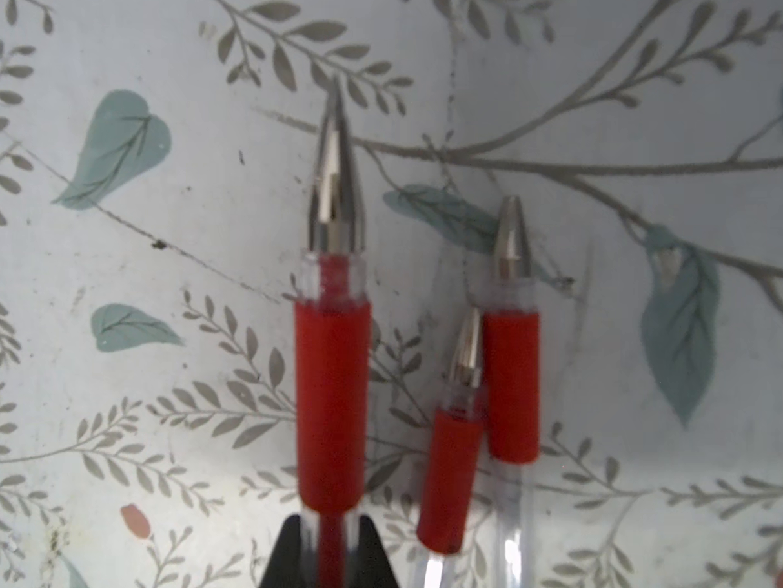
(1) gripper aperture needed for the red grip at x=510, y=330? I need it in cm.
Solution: Around 1.0 cm across.
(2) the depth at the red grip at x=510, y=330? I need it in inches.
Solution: I'd say 3.5 in.
